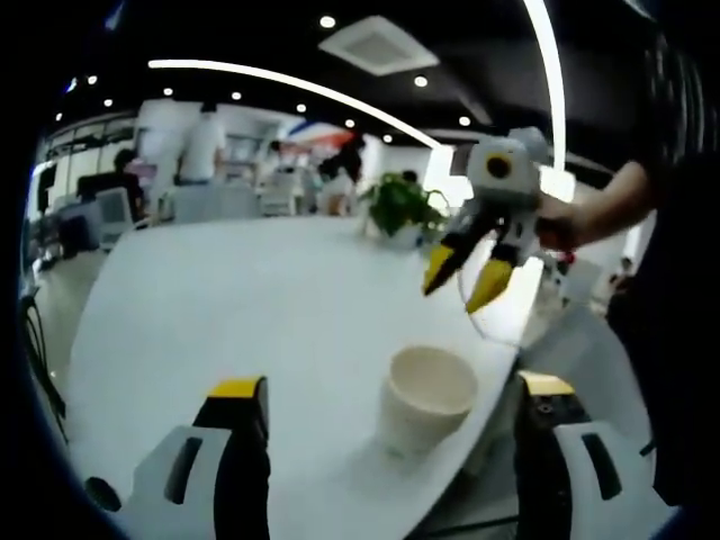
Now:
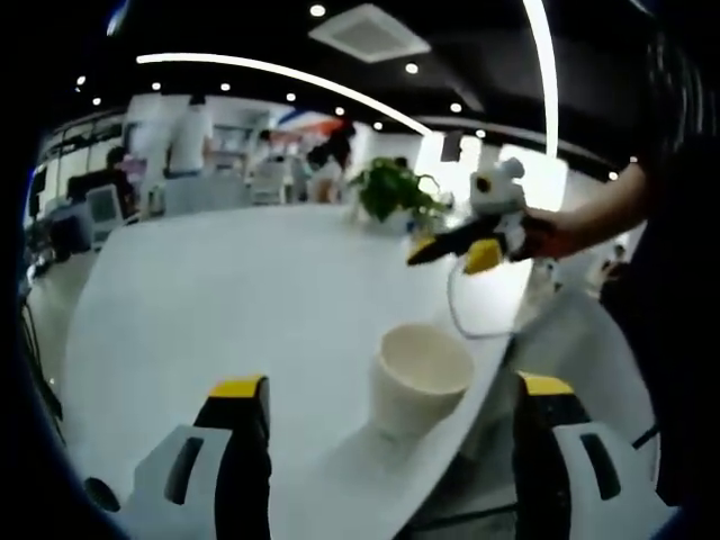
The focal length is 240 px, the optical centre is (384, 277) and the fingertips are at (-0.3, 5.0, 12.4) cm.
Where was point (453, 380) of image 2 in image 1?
[459, 401]
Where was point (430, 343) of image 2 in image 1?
[437, 365]
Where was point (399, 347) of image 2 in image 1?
[408, 369]
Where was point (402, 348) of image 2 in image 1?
[410, 370]
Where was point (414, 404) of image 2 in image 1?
[421, 423]
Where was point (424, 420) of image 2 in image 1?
[430, 437]
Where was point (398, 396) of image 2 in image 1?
[405, 416]
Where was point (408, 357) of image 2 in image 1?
[416, 379]
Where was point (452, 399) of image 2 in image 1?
[457, 419]
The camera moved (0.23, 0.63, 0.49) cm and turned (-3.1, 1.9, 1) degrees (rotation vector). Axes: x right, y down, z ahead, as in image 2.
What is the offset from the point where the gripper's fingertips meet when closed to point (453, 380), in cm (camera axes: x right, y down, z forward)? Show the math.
Match in image 1: (459, 401)
Lens distortion: too large to triangulate
Depth ≈ 15.4 cm
Right of the camera ≈ 4.9 cm
Down from the camera ≈ 7.3 cm
Offset = (right, down, depth) - fingertips = (4.9, 7.3, 15.4) - (-0.3, 5.0, 12.4) = (5.2, 2.3, 3.0) cm
Between the fingers? no
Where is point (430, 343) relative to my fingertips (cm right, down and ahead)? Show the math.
Match in image 1: (437, 365)
Lens distortion: small
Corrected for the turn = (437, 365) rotated by (3.1, -1.9, -1) degrees = (429, 349)
Disparity in y = 349 - 343 = 6 px, too small to triangulate
Depth ≈ 18.1 cm
Right of the camera ≈ 3.6 cm
Down from the camera ≈ 5.2 cm
Offset = (right, down, depth) - fingertips = (3.6, 5.2, 18.1) - (-0.3, 5.0, 12.4) = (3.9, 0.2, 5.7) cm
Between the fingers? no
